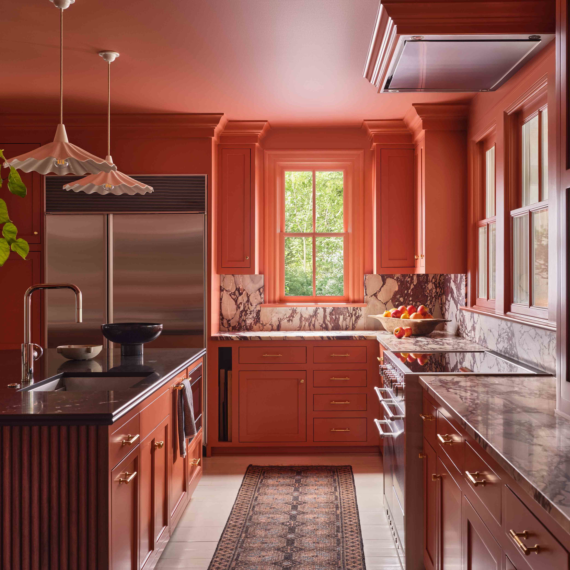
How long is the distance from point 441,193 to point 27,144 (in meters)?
3.25

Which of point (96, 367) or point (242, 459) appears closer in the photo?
point (96, 367)

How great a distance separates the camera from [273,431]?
3.97 metres

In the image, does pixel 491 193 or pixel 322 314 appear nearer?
pixel 491 193

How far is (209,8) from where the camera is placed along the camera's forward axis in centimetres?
239

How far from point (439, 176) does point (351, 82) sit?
100cm

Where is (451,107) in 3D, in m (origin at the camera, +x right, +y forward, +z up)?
(1.20, 3.66, 1.28)

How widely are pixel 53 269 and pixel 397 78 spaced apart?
2.97 metres

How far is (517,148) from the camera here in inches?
114

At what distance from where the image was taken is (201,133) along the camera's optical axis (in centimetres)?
402

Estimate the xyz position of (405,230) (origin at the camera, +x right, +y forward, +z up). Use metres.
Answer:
(0.99, 4.17, 0.45)

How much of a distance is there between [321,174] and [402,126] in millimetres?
817

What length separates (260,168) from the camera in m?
4.48

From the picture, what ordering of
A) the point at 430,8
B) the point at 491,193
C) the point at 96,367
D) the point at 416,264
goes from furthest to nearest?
the point at 416,264
the point at 491,193
the point at 96,367
the point at 430,8

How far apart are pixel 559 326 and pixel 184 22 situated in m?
2.18

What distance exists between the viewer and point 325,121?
4.17 m

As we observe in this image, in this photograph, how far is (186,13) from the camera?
2438 mm

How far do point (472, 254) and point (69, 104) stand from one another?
123 inches

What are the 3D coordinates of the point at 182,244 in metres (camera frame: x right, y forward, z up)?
(-0.81, 4.00, 0.31)

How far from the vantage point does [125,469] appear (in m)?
1.78

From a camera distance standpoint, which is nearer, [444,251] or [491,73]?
[491,73]

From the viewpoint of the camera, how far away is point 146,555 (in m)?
2.06

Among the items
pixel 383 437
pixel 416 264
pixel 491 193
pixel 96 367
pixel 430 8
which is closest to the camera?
pixel 430 8
